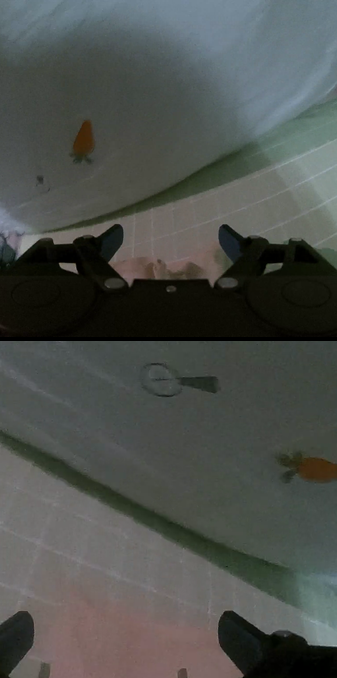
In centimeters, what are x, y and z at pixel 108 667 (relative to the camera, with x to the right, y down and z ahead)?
(-3.9, 10.8, 20.3)

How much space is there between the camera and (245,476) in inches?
9.30

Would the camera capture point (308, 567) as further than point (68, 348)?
Yes

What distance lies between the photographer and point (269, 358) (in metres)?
0.156

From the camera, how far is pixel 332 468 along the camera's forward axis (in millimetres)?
210

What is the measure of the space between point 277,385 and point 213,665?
218mm

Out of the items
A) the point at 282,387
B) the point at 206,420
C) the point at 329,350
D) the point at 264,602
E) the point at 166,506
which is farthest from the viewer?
the point at 264,602

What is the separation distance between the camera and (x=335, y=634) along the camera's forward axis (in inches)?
16.30

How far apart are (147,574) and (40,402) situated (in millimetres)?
160

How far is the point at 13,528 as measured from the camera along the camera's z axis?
0.222m

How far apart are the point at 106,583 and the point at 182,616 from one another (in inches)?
2.85

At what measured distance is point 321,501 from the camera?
243 mm

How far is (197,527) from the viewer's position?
0.309 metres

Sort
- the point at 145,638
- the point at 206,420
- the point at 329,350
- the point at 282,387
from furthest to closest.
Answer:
the point at 145,638 > the point at 206,420 > the point at 282,387 > the point at 329,350

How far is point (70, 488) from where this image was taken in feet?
0.895

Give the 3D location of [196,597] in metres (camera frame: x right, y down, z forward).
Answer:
(0.026, 0.078, 0.288)

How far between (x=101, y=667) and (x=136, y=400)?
0.176 m

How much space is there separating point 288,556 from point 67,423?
0.260 m

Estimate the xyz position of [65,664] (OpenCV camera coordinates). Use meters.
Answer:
(-0.064, 0.100, 0.188)

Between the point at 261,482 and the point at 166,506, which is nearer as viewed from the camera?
the point at 261,482

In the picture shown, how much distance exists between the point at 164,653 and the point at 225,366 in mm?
202

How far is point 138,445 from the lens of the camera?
230mm
